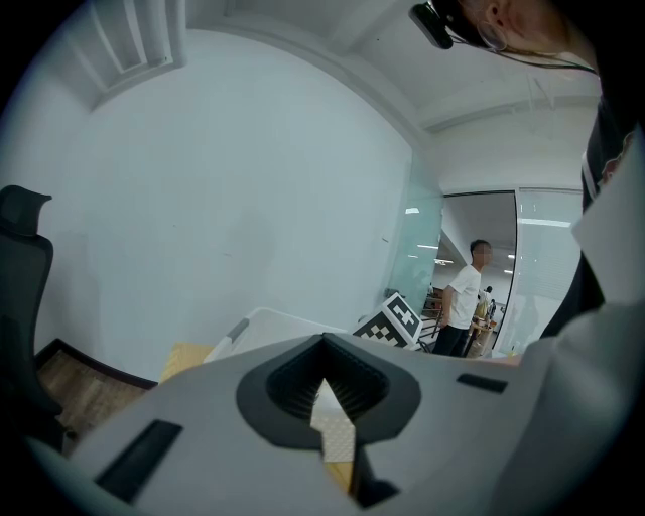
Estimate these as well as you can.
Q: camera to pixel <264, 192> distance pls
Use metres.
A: 0.722 m.
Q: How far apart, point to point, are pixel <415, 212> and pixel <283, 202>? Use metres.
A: 1.231 m.
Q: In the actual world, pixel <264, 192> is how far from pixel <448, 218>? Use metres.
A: 2.937 m.
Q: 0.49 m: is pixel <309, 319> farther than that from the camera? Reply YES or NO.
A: YES.
